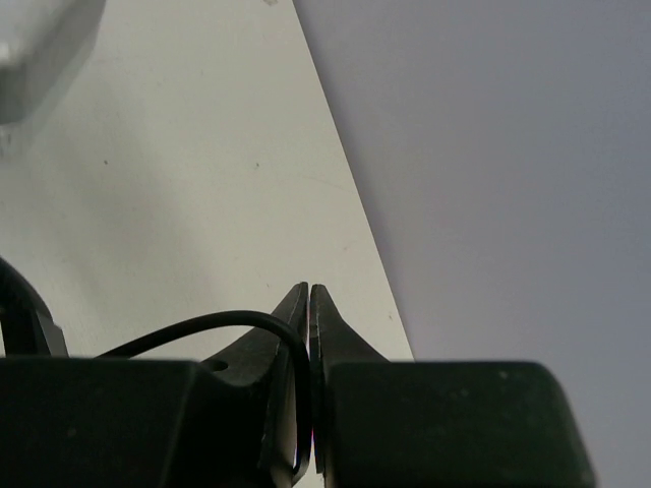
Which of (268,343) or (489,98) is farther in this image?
(489,98)

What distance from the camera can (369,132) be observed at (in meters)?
0.586

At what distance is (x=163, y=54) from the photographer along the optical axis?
1.456 ft

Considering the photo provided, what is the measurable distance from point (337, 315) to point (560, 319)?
1.515 feet

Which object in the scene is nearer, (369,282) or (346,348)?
(346,348)

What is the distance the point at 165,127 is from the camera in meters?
0.429

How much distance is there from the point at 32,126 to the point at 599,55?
53.2 centimetres

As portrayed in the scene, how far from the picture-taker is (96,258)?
14.27 inches

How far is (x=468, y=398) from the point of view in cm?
3.3

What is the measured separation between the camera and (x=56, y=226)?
346mm

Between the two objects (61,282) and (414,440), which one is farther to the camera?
(61,282)

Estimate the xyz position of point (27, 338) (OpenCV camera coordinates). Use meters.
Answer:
(-0.106, 0.031, 0.140)

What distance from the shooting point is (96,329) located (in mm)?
352

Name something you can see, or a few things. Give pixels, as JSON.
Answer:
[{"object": "thin cord", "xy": [194, 329]}]

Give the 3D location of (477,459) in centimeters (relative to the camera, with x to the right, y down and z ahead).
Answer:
(1.2, 1.6, 3.0)

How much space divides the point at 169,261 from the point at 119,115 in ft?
0.513

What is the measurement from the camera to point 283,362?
0.265 feet

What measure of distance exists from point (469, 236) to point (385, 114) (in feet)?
0.677
